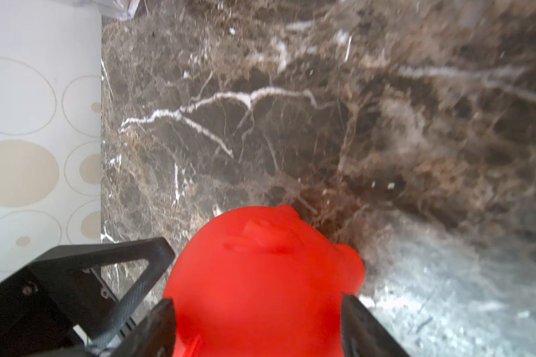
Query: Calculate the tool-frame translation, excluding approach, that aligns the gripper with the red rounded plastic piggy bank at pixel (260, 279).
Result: Move the gripper 0.0 cm right and 1.1 cm up.
